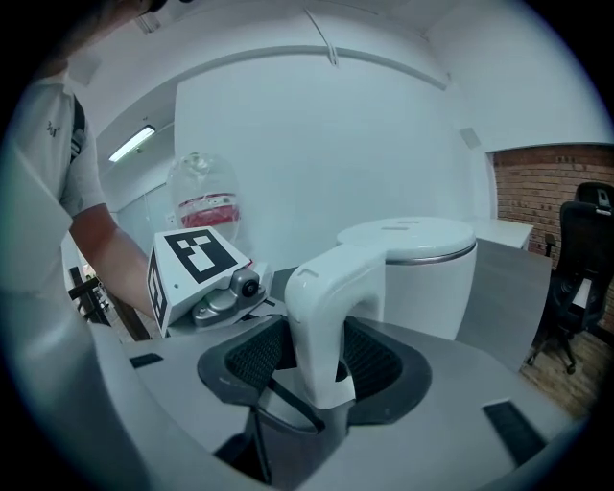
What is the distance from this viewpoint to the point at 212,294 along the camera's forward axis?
0.341 feet

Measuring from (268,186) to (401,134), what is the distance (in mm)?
830

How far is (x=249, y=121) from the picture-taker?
1.897 ft

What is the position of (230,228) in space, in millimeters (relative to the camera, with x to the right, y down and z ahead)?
(-259, -52, 448)

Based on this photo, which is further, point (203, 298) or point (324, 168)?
point (324, 168)

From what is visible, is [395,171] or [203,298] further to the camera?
[395,171]

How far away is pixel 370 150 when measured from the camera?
0.656m

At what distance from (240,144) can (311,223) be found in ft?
1.802

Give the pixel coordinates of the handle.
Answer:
[321,317]

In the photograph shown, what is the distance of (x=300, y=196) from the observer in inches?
27.12

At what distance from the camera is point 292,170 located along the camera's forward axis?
25.90 inches

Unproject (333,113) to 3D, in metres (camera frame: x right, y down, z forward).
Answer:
(0.130, -0.679, 0.595)

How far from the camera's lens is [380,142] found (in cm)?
64.9

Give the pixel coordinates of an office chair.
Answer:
[580, 279]

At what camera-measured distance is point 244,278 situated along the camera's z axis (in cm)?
12.2

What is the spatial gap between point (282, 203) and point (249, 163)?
0.262 meters

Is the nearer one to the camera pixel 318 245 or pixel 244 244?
pixel 244 244

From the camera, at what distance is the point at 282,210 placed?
2.281 ft

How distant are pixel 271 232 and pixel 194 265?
62.7 cm
